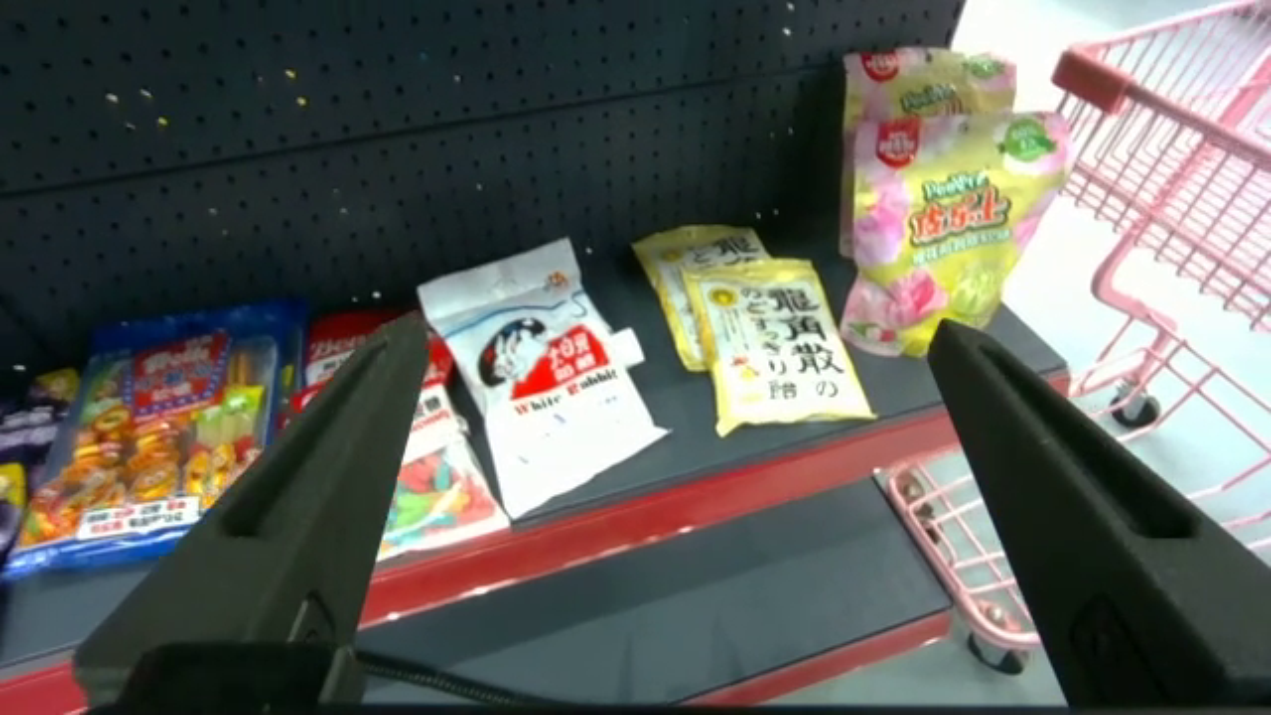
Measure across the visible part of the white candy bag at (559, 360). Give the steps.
Physical size ≈ 12.6 cm
Edges: (474, 399), (614, 336)
Size in pixels = √((614 − 474)² + (399 − 336)²) = 154 px
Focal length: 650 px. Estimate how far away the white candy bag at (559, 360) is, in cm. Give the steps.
Depth = focal length × physical size ÷ size in pixels = 650 × 12.6 ÷ 154 = 53.2 cm
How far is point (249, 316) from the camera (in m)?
0.576
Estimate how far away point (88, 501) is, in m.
0.452
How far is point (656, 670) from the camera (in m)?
0.788
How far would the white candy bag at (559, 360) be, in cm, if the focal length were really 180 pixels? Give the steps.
Depth = focal length × physical size ÷ size in pixels = 180 × 12.6 ÷ 154 = 14.7 cm
